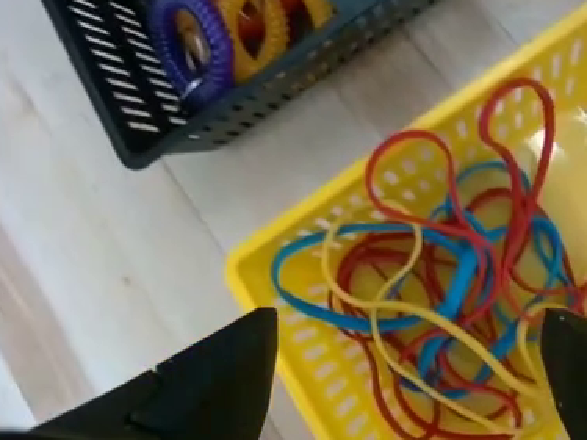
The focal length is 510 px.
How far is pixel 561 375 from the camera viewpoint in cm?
8.9

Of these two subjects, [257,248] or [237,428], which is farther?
[257,248]

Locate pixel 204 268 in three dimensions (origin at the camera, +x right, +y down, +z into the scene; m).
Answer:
(-0.040, 0.023, 0.241)

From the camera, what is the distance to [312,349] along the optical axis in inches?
6.91

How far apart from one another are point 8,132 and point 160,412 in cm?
26.9

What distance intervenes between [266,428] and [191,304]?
0.066 m

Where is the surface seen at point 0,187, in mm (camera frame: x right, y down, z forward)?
(-151, -17, 287)

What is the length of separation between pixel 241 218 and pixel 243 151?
3.1 cm

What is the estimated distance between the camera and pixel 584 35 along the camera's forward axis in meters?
0.142

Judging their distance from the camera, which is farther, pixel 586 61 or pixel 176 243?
pixel 176 243

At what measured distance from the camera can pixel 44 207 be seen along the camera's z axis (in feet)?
0.906

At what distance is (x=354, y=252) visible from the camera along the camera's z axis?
20.5 cm

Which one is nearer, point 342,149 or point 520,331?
point 520,331

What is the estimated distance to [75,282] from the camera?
266 millimetres

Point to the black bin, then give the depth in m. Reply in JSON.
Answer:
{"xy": [254, 90], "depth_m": 0.178}

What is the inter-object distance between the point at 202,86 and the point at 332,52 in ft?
0.190

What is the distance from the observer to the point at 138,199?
25.6 centimetres

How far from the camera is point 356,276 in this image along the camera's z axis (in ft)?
0.686

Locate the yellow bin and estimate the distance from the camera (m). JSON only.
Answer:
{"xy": [316, 368], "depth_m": 0.170}
